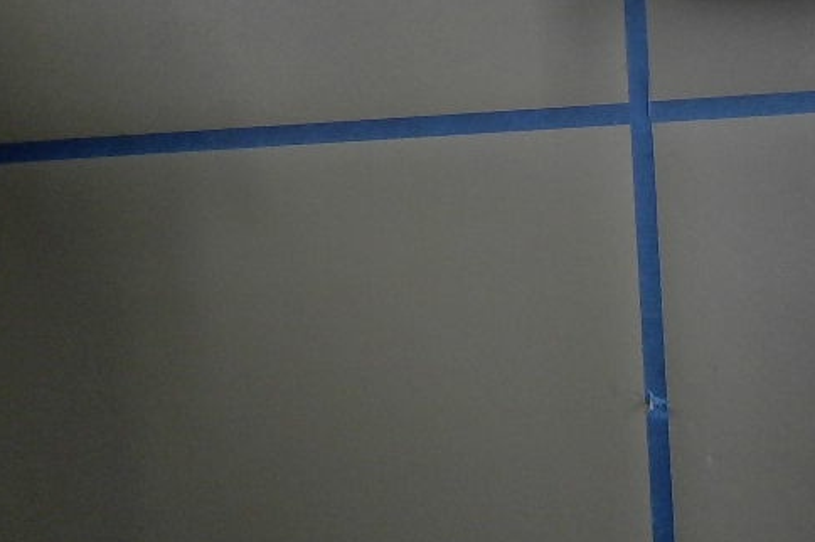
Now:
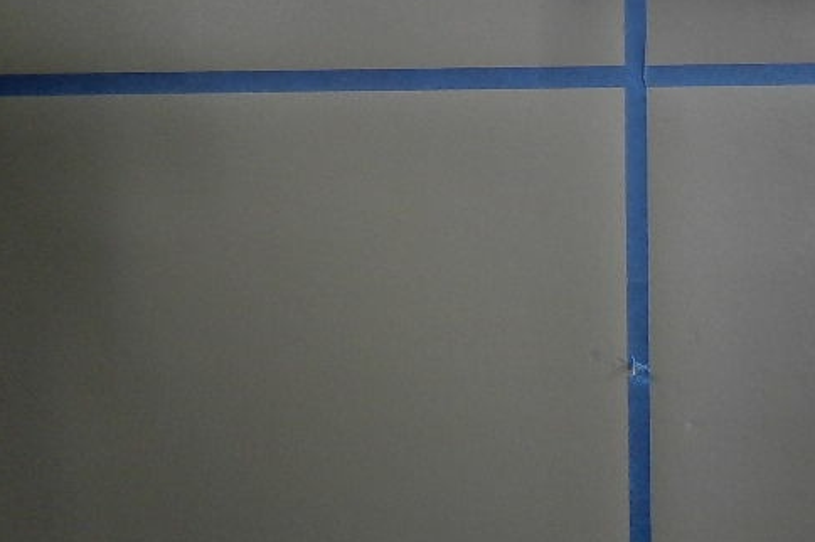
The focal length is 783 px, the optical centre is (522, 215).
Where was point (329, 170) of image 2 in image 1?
[345, 219]
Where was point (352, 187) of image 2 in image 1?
[368, 234]
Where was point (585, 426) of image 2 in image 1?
[605, 462]
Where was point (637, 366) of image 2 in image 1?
[654, 400]
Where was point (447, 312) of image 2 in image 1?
[464, 353]
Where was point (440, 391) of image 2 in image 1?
[461, 430]
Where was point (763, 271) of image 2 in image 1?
[778, 303]
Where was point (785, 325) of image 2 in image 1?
[803, 356]
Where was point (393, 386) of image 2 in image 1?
[415, 426]
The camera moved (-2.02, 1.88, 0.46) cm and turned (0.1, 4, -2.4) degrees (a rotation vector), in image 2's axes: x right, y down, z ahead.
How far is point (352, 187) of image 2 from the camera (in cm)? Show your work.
Same point in image 1: (368, 234)
Lens distortion: small
With the camera's turn undone = (368, 234) rotated by (-0.1, -4, 2.4) degrees = (310, 228)
Disparity in x = 310 - 352 = -42 px
Pixels from centre = 310 - 522 = -212 px
Depth = (focal length * move right - pixels from centre * move ahead) / disparity = (783 * (-2.02) - (-212) * 0.46) / (-42) = (-1581.66 - (-97.52)) / (-42) = -1484.14 / (-42) = 35.3 cm
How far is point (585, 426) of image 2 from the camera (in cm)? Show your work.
Same point in image 1: (605, 462)
Lens distortion: small
With the camera's turn undone = (605, 462) rotated by (-0.1, -4, 2.4) degrees = (540, 464)
Disparity in x = 540 - 585 = -45 px
Pixels from centre = 540 - 522 = 18 px
Depth = (focal length * move right - pixels from centre * move ahead) / disparity = (783 * (-2.02) - 18 * 0.46) / (-45) = (-1581.66 - 8.28) / (-45) = -1589.94 / (-45) = 35.3 cm
